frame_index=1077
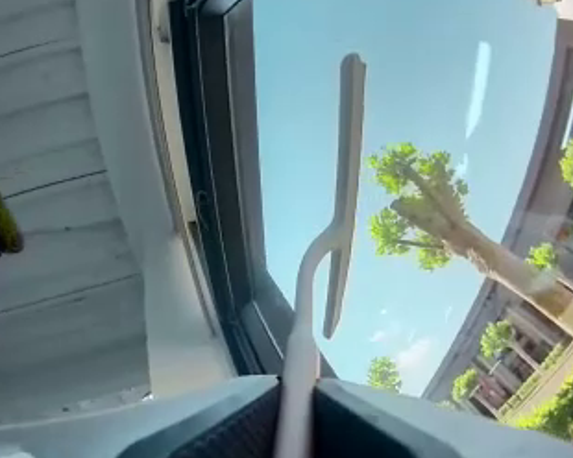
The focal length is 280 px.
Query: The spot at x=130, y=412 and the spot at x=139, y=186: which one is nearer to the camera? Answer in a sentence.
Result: In this photo, of the spot at x=130, y=412 and the spot at x=139, y=186, the one closer to the camera is the spot at x=130, y=412.
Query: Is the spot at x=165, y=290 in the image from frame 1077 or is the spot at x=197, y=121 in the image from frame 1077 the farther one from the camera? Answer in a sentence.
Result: Depth comparison of the spot at x=165, y=290 in the image from frame 1077 and the spot at x=197, y=121 in the image from frame 1077: the farther is the spot at x=165, y=290 in the image from frame 1077.
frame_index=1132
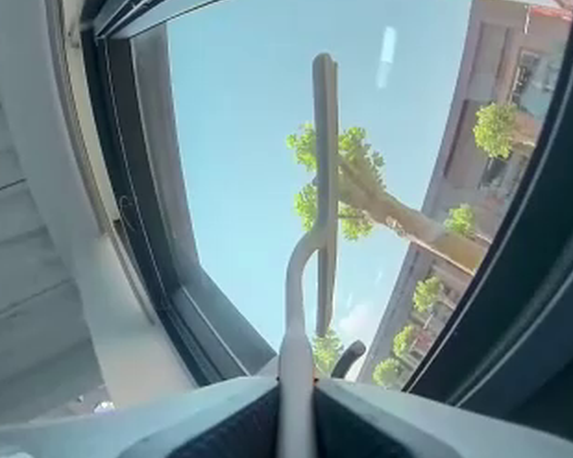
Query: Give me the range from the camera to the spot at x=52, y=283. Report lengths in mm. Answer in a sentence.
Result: The spot at x=52, y=283 appears at a camera distance of 1444 millimetres.
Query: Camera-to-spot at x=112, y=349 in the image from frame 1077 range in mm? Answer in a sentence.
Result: The distance between the lens and the spot at x=112, y=349 in the image from frame 1077 is 1799 millimetres.
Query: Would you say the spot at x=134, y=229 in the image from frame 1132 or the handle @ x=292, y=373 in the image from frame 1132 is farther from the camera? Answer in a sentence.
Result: In terms of distance to the camera, between the spot at x=134, y=229 in the image from frame 1132 and the handle @ x=292, y=373 in the image from frame 1132 the larger belongs to the spot at x=134, y=229 in the image from frame 1132.
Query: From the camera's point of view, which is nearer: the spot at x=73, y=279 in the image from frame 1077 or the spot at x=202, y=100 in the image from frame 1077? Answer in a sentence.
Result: Weighing the spot at x=73, y=279 in the image from frame 1077 against the spot at x=202, y=100 in the image from frame 1077 for camera distance, the nearer is the spot at x=202, y=100 in the image from frame 1077.
